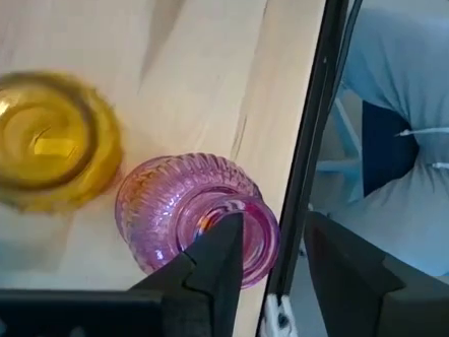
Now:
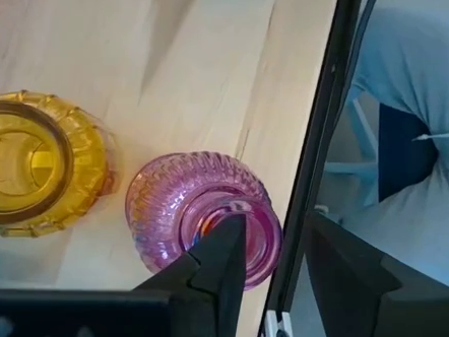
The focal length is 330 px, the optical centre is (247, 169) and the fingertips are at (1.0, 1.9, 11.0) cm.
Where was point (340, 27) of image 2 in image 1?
[331, 21]
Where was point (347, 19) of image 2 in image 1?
[337, 14]
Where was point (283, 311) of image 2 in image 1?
[283, 294]
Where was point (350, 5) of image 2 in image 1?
out of view
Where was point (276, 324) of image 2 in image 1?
[277, 308]
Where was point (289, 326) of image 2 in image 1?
[289, 309]
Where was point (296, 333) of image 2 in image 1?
[296, 315]
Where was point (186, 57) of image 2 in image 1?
[184, 47]
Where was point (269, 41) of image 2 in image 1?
[265, 30]
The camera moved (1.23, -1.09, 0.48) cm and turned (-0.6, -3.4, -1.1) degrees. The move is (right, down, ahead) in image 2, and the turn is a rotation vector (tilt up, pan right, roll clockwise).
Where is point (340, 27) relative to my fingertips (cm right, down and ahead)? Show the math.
In image 1: (331, 21)
Lens distortion: small
Without the rotation = (331, 21) rotated by (0.6, 3.4, 1.1) degrees = (356, 16)
Parallax in x = 356 - 340 = 16 px
Pixels from centre = 356 - 247 = 109 px
Depth = (focal length * move right - pixels from centre * move ahead) / parallax = (330 * 1.23 - 109 * 0.48) / 16 = (405.9 - 52.32) / 16 = 353.58 / 16 = 22.1 cm
Right of the camera = (x - centre x) * depth / focal length = (340 - 247) * 22.1 / 330 = 6.2 cm
Down from the camera = (y - centre y) * depth / focal length = (27 - 169) * 22.1 / 330 = -9.5 cm
Offset = (right, down, depth) - fingertips = (6.2, -9.5, 22.1) - (1.0, 1.9, 11.0) = (5.2, -11.4, 11.1) cm
Between the fingers? no
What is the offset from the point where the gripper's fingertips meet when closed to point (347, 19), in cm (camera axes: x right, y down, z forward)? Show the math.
In image 1: (337, 14)
Lens distortion: small
Without the rotation = (337, 14) rotated by (0.6, 3.4, 1.1) degrees = (362, 9)
Parallax in x = 362 - 347 = 15 px
Pixels from centre = 362 - 247 = 115 px
Depth = (focal length * move right - pixels from centre * move ahead) / parallax = (330 * 1.23 - 115 * 0.48) / 15 = (405.9 - 55.2) / 15 = 350.7 / 15 = 23.4 cm
Right of the camera = (x - centre x) * depth / focal length = (347 - 247) * 23.4 / 330 = 7.1 cm
Down from the camera = (y - centre y) * depth / focal length = (19 - 169) * 23.4 / 330 = -10.6 cm
Offset = (right, down, depth) - fingertips = (7.1, -10.6, 23.4) - (1.0, 1.9, 11.0) = (6.1, -12.5, 12.4) cm
Between the fingers? no
